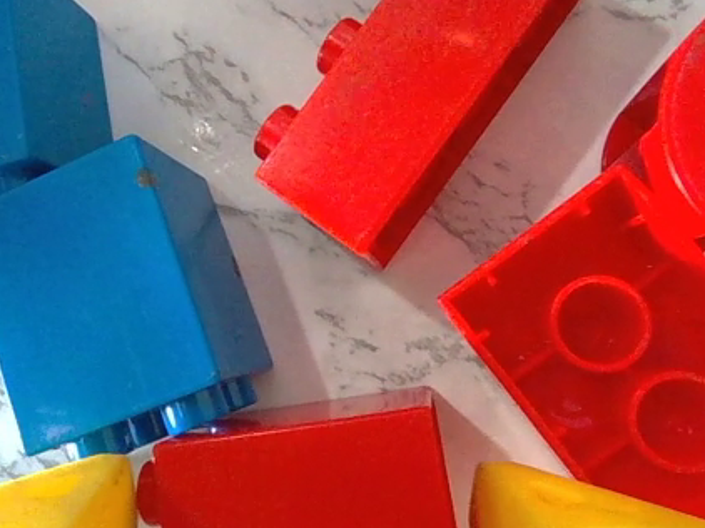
### Camera-to-pixel (x=613, y=306) range? Reply in plain English.
I'd estimate 9.3 centimetres.

### What's the depth to pixel (x=261, y=246)? Reply in plain English.
It's roughly 12.2 centimetres from the lens.

### How far would I have to move to get from pixel (x=40, y=126) to pixel (x=74, y=234) in a straight line? Reply in plain English.
Around 2.1 centimetres.

### What's the camera's distance to pixel (x=443, y=229)? Reply in plain English.
Pixel (x=443, y=229) sits about 11.8 centimetres away.

